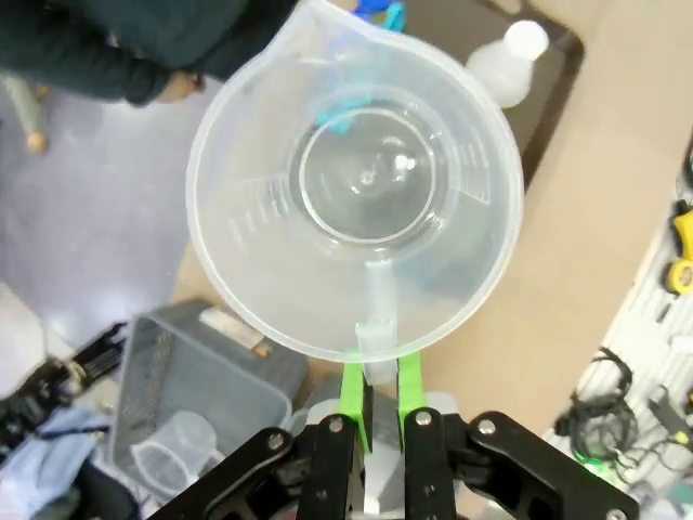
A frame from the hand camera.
The camera sees the spot at pixel 162,366 at a depth of 556 mm.
The z-distance from the camera to the spot at pixel 327,77 is 125 mm.
Judging by eye, the spot at pixel 420,410 is 108 mm from the camera.
The picture puts the spot at pixel 321,477 at a depth of 86 mm.
The distance of the spot at pixel 162,366 from the spot at pixel 321,477 is about 559 mm.
As the crow flies, the spot at pixel 248,290 to the spot at pixel 420,410 is 66 mm.
